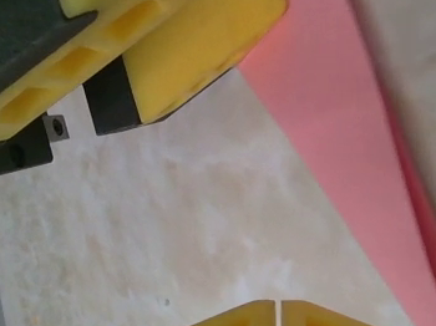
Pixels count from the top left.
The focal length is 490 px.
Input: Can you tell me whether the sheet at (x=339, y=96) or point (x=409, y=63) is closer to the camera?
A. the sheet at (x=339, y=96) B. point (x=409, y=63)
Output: B
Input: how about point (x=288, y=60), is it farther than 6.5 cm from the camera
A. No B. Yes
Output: B
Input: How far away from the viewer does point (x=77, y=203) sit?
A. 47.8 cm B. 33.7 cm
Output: B
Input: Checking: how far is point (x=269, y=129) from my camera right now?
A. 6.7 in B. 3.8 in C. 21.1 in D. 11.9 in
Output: A
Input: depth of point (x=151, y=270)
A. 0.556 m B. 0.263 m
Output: B
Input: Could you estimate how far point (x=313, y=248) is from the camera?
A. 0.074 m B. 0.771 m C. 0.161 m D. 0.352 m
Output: C
